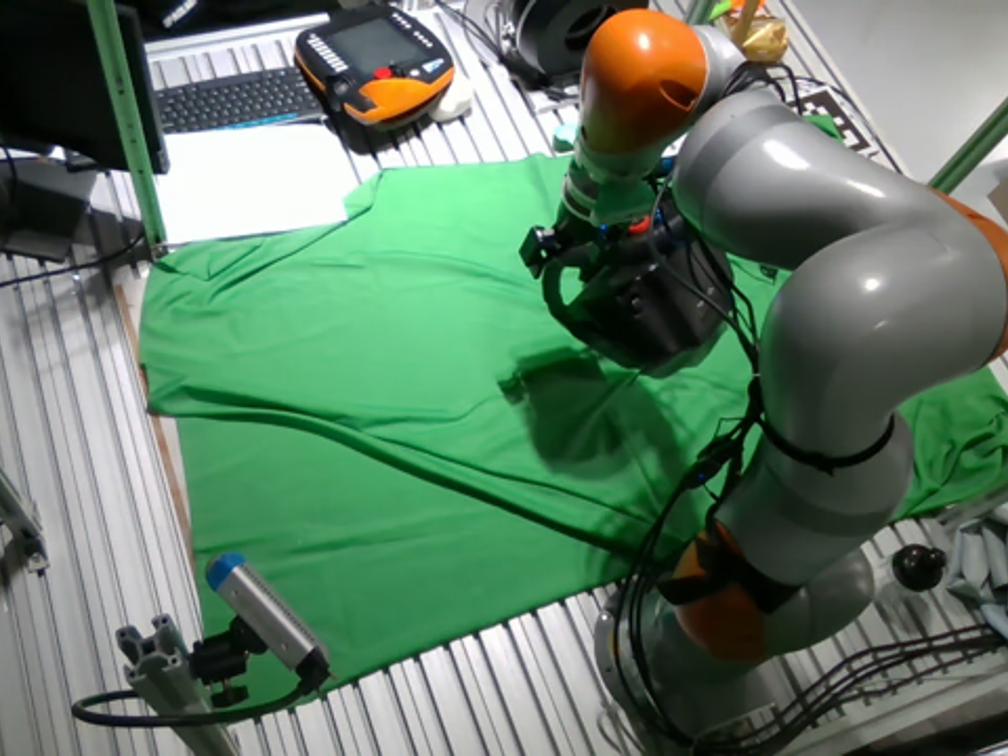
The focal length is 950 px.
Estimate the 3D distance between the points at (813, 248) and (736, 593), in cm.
33.7
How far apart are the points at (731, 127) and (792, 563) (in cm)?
40.5
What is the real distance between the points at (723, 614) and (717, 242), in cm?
36.3
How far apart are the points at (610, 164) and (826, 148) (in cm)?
29.1
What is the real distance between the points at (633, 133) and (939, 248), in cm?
37.3
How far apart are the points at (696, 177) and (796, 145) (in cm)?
9.0
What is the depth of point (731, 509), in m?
0.933
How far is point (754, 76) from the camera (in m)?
0.960
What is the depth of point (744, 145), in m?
0.837
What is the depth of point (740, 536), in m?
0.918
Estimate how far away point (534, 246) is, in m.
1.245
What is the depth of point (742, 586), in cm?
92.0
